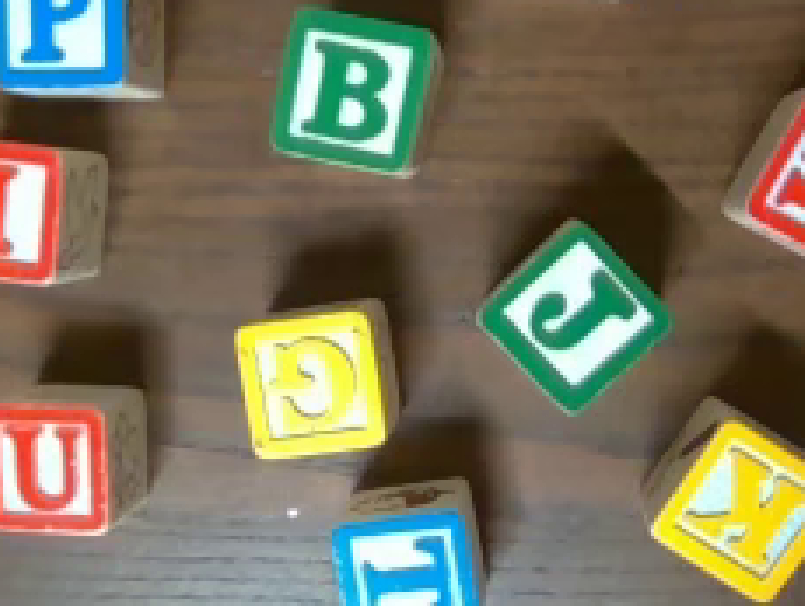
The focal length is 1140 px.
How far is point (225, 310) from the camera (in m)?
0.282
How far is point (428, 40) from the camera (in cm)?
23.3
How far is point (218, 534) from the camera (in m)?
0.293
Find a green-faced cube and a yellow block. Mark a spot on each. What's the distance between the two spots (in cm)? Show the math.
Green-faced cube: pixel (358, 89), depth ≈ 23.7 cm
Yellow block: pixel (754, 506), depth ≈ 23.8 cm
Offset in the image plane ≈ 12.0 cm
Depth offset = 23.8 − 23.7 = 0.1 cm
Straight-line distance = √(offset in the image plane² + depth offset²) = √(12.0² + 0.1²) = 12.0 cm
